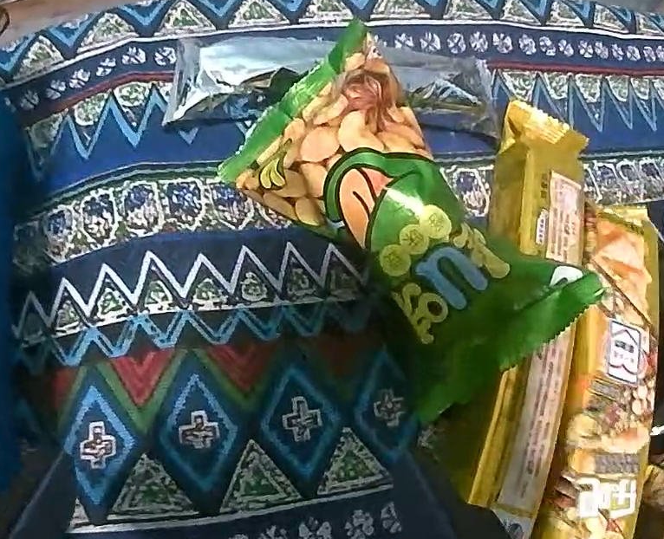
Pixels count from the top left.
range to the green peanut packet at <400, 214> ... 0.155 metres
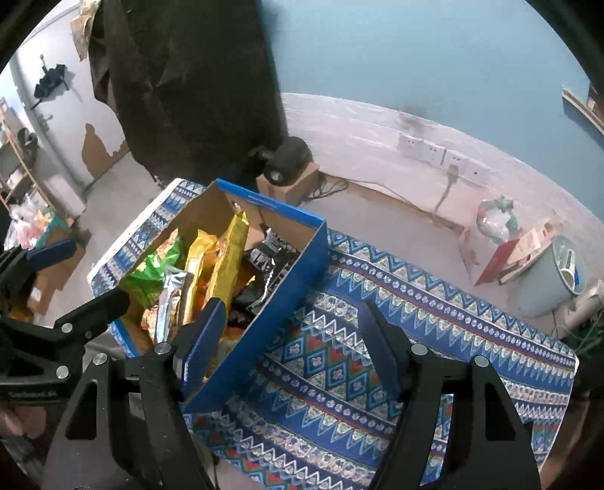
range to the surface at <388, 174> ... 0.838 metres
